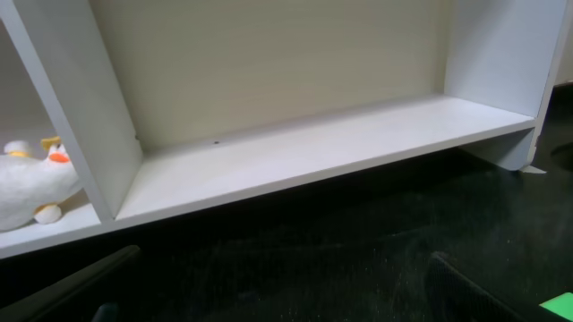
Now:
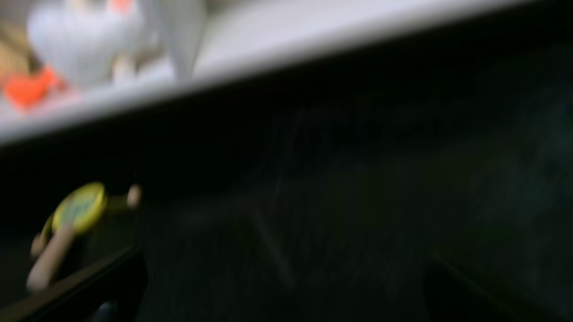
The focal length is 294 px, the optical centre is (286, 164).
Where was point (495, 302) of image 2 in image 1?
on the gripper
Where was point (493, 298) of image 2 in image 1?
on the gripper
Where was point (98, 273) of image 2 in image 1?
on the gripper
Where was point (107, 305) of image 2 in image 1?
on the gripper
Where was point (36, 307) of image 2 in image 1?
on the gripper
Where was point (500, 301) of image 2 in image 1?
on the gripper
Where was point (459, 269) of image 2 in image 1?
on the gripper
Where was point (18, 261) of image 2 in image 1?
out of view
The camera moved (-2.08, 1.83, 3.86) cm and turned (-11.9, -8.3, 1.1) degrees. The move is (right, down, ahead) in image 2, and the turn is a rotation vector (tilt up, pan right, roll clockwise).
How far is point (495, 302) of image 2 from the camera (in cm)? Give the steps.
Match in image 1: it moves with the camera, so can't triangulate
Depth ≈ 6.8 cm
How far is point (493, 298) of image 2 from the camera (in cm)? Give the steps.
Match in image 1: it moves with the camera, so can't triangulate
Depth ≈ 7.0 cm
